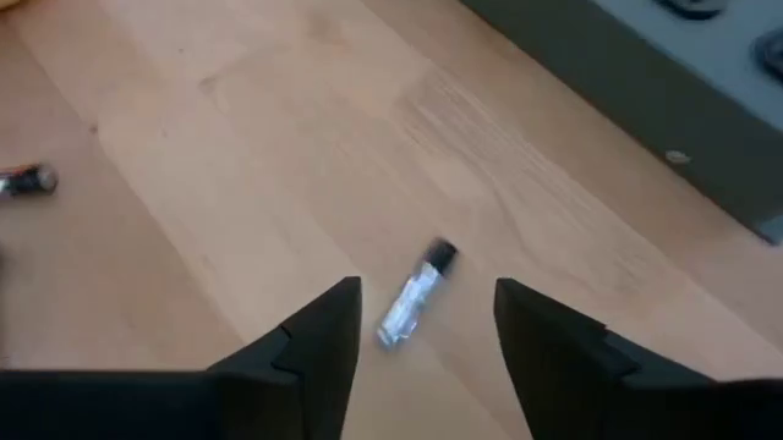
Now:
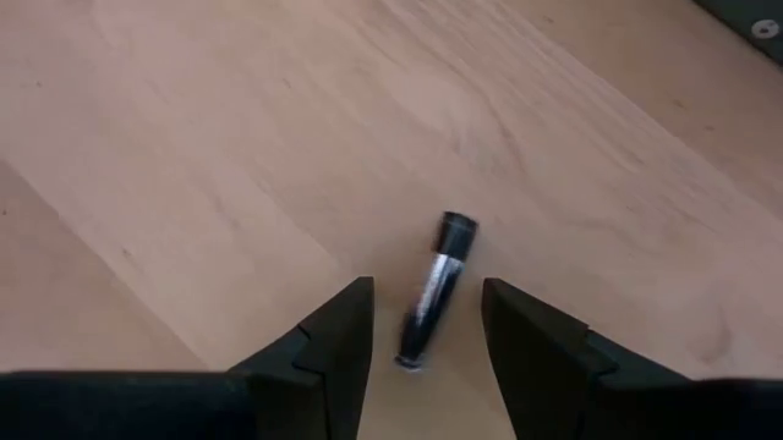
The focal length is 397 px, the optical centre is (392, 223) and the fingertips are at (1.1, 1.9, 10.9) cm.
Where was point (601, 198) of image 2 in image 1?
[571, 257]
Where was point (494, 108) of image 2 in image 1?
[497, 190]
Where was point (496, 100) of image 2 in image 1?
[499, 185]
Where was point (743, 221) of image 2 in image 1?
[675, 285]
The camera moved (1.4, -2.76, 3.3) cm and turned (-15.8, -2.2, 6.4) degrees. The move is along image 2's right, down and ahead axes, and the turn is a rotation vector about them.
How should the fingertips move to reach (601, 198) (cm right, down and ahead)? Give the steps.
Match in image 1: (571, 257)
Lens distortion: small
Without the rotation = (571, 257) rotated by (15.8, 2.2, -6.4) degrees = (590, 124)
Parallax in y = 124 - 198 = -74 px
Pixels from centre = 124 - 223 = -99 px
Depth = (focal length × move down - pixels from centre × move ahead) / parallax = (397 × (-2.76) - (-99) × 3.3) / (-74) = (-1095.72 - (-326.7)) / (-74) = -769.02 / (-74) = 10.4 cm
Right of the camera = (x - centre x) × depth / focal length = (601 - 392) × 10.4 / 397 = 5.5 cm
Down from the camera = (y - centre y) × depth / focal length = (198 - 223) × 10.4 / 397 = -0.7 cm
From the fingertips = (right, down, depth) - fingertips = (5.5, -0.7, 10.4) - (1.1, 1.9, 10.9) = (4.4, -2.6, -0.5) cm
Between the fingers? no
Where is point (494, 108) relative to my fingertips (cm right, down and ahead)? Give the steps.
Match in image 1: (497, 190)
Lens distortion: small
Without the rotation = (497, 190) rotated by (15.8, 2.2, -6.4) degrees = (510, 60)
Parallax in y = 60 - 108 = -48 px
Pixels from centre = 60 - 223 = -163 px
Depth = (focal length × move down - pixels from centre × move ahead) / parallax = (397 × (-2.76) - (-163) × 3.3) / (-48) = (-1095.72 - (-537.9)) / (-48) = -557.82 / (-48) = 11.6 cm
Right of the camera = (x - centre x) × depth / focal length = (494 - 392) × 11.6 / 397 = 3.0 cm
Down from the camera = (y - centre y) × depth / focal length = (108 - 223) × 11.6 / 397 = -3.4 cm
From the fingertips = (right, down, depth) - fingertips = (3.0, -3.4, 11.6) - (1.1, 1.9, 10.9) = (1.9, -5.3, 0.7) cm
Between the fingers? no
